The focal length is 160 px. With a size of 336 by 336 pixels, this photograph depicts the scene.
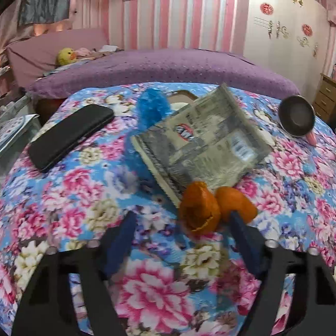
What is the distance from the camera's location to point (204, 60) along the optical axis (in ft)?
2.707

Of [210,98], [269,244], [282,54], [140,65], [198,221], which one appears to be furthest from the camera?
[282,54]

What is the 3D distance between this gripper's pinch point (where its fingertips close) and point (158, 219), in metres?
0.021

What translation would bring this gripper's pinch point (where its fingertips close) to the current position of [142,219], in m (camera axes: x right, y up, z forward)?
(-0.034, -0.008, 0.002)

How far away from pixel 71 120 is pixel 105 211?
18.7 cm

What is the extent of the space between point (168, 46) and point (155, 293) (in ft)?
9.750

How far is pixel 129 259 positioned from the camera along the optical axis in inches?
4.19

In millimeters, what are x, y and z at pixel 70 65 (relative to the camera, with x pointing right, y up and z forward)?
(-984, 993, 1101)

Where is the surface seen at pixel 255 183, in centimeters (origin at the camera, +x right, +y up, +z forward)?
(9.6, -1.7, 15.6)

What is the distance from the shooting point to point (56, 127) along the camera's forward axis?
8.40 inches

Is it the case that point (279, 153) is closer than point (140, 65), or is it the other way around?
point (279, 153)

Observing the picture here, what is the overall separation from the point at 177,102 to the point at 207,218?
0.760 ft

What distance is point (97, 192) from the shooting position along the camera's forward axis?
151 millimetres

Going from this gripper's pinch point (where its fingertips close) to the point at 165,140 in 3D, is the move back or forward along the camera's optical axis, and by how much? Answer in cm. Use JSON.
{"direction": "forward", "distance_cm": 2.0}

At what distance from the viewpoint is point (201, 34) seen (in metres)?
1.913

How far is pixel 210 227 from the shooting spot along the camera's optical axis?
0.371ft

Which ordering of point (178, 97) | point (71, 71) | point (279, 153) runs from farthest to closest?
1. point (71, 71)
2. point (178, 97)
3. point (279, 153)

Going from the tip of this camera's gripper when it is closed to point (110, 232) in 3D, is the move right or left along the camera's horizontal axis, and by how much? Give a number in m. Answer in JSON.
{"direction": "left", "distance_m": 0.045}

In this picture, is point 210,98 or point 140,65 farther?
point 140,65

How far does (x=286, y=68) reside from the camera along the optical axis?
1543 mm

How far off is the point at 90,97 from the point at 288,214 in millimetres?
414

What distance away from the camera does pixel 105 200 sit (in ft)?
0.475

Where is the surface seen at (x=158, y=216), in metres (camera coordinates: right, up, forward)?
(-0.009, -0.043, 0.135)

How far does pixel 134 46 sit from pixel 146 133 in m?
2.949

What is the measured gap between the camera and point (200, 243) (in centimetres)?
11.6

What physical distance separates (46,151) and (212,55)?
1428 mm
